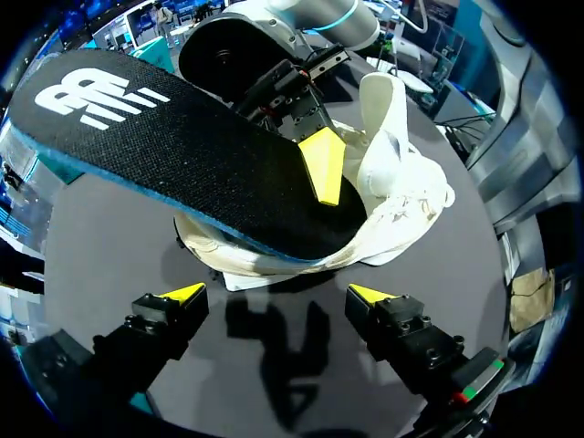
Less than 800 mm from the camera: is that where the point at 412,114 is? Yep
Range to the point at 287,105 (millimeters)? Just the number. 115
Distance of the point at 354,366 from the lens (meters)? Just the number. 0.145
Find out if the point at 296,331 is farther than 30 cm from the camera Nope
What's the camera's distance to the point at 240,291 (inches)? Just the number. 7.0
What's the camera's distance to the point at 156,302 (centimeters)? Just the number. 6.1
